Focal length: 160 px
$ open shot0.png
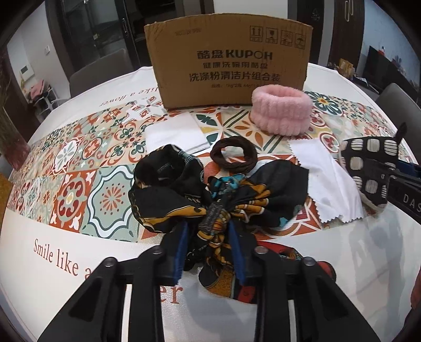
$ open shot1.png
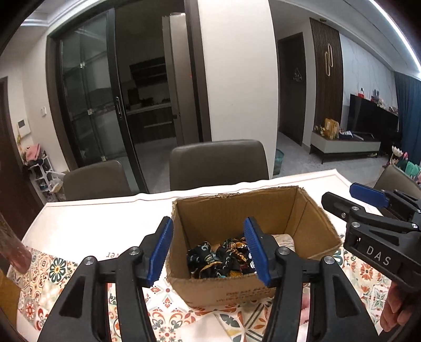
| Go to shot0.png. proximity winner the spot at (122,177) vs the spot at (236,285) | the spot at (236,285) |
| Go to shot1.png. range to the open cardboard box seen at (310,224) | 9.0 inches |
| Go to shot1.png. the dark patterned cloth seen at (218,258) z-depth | 10.1 inches |
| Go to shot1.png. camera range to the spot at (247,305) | 8.7 inches |
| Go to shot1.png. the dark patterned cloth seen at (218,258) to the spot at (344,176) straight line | 90.2 inches |
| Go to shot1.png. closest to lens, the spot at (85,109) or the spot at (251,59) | the spot at (251,59) |
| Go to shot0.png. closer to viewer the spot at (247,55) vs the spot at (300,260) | the spot at (300,260) |
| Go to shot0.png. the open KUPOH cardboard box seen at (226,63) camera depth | 6.9 inches |
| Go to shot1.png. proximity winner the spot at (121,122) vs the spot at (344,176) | the spot at (121,122) |
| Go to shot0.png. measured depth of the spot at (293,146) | 7.1 inches |
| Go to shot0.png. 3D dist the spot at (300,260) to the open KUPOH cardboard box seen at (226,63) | 8.9 inches |
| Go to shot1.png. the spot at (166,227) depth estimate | 4.0 inches |
